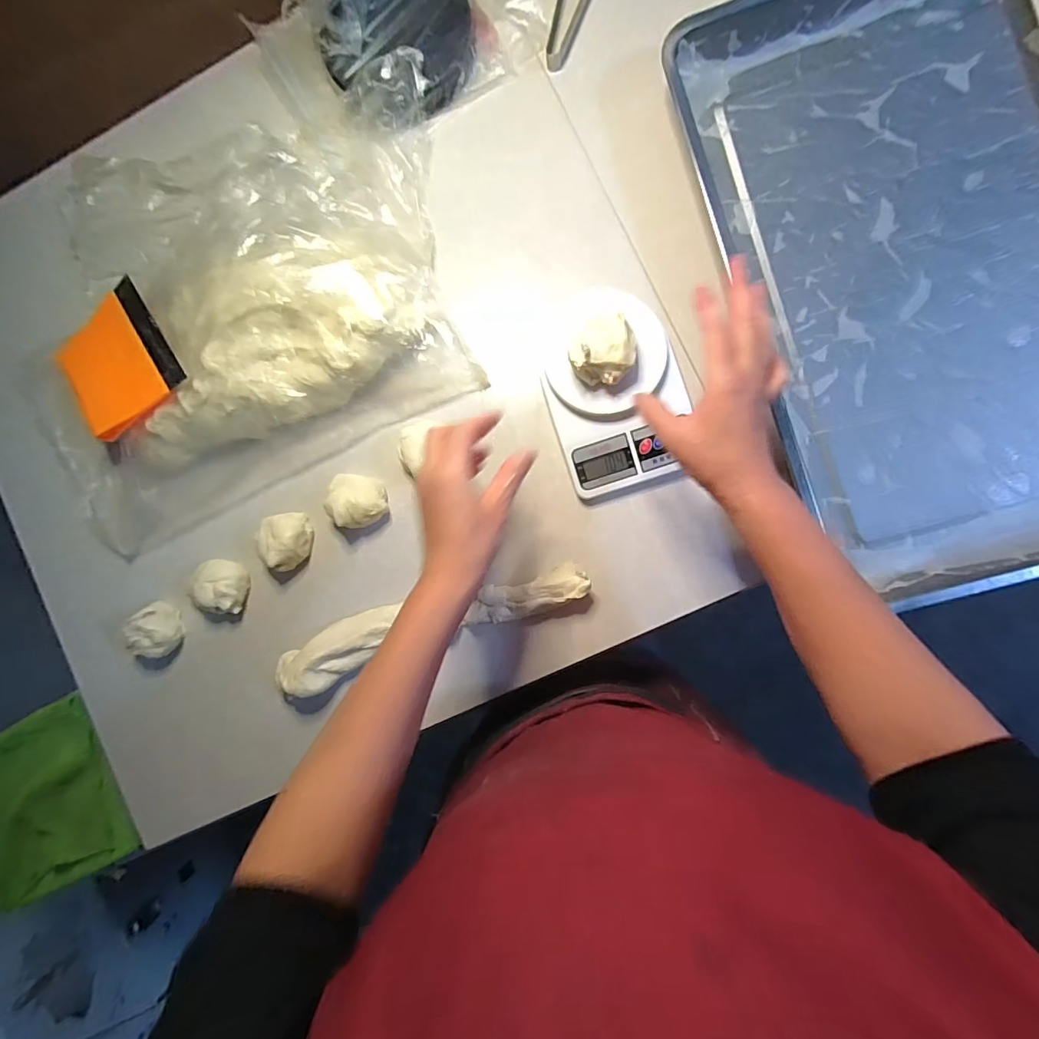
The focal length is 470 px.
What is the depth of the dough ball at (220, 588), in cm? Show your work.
Endpoints: (189, 588), (250, 588)
Real span ≈ 6.8 cm
Span in pixels = 250 - 189 = 61 px
Depth = focal length × real span / span in pixels = 470 × 6.8 / 61 = 52.4 cm
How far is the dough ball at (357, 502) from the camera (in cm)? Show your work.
Endpoints: (324, 504), (389, 504)
Real span ≈ 7.0 cm
Span in pixels = 389 - 324 = 65 px
Depth = focal length × real span / span in pixels = 470 × 7.0 / 65 = 50.6 cm
